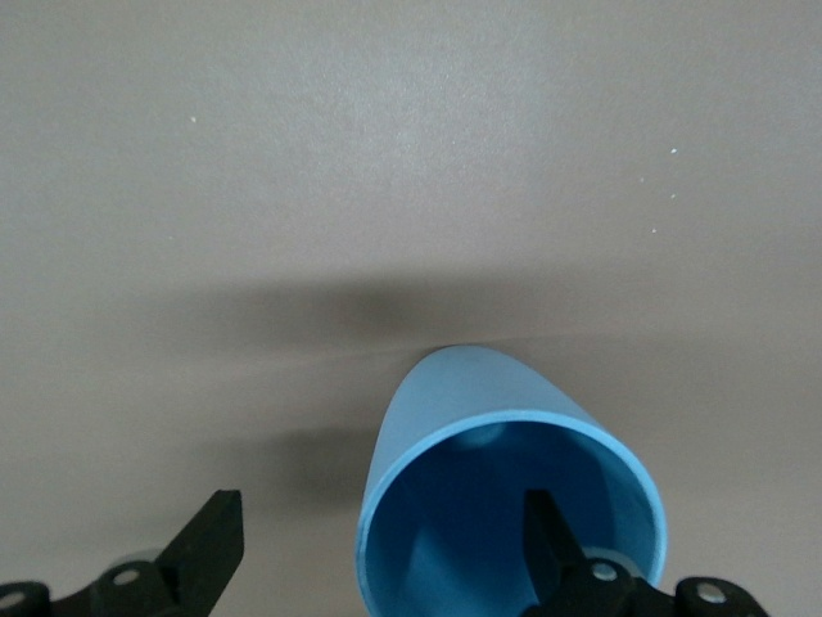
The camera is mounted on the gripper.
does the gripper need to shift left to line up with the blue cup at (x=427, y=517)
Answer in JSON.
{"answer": false}
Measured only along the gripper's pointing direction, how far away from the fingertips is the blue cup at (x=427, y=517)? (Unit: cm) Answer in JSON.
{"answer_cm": 3.1}
